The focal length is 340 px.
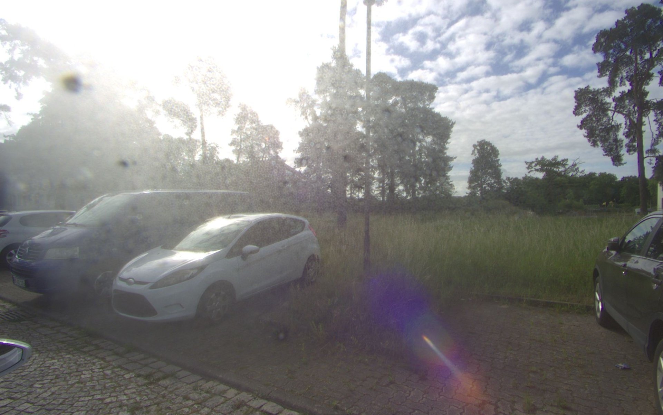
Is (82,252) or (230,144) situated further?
(230,144)

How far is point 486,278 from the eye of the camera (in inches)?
258

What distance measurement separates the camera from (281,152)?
63054mm

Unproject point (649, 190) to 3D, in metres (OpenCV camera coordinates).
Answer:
(31.17, -2.18, 33.30)

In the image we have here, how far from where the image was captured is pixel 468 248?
775cm

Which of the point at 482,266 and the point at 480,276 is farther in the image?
the point at 482,266

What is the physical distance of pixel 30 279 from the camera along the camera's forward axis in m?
5.34

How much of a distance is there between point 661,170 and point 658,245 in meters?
40.7

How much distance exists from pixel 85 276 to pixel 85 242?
1.72 feet

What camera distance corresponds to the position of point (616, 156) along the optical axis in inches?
1443

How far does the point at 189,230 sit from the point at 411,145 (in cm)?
5324

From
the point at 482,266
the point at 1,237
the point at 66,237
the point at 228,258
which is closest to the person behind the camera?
the point at 228,258

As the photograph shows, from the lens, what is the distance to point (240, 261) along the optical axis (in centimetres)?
512

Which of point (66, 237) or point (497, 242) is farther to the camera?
point (497, 242)

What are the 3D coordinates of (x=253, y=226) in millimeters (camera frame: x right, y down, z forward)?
(-1316, 203, 5668)

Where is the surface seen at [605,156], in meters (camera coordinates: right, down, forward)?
(30.25, -6.12, 37.46)

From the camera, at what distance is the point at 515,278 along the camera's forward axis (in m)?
6.31

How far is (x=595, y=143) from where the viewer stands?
123 ft

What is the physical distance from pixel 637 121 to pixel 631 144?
89.3 inches

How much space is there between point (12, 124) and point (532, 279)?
48828 millimetres

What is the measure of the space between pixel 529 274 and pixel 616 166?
41.3 m

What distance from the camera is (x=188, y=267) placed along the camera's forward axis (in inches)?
178

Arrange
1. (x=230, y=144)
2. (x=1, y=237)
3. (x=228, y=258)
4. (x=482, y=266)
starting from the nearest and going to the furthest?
(x=228, y=258)
(x=482, y=266)
(x=1, y=237)
(x=230, y=144)
